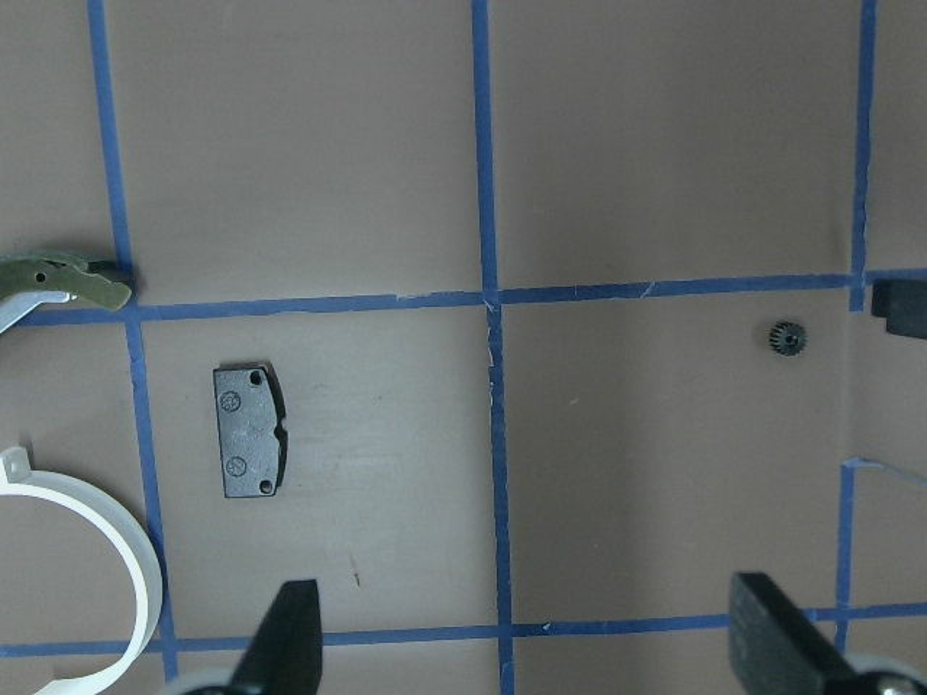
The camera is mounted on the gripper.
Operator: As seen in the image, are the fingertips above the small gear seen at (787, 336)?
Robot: No.
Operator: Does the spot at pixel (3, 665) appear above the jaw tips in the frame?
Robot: No.
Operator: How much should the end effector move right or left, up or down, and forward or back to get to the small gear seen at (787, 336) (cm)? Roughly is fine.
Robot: Right 20 cm, up 3 cm, forward 29 cm.
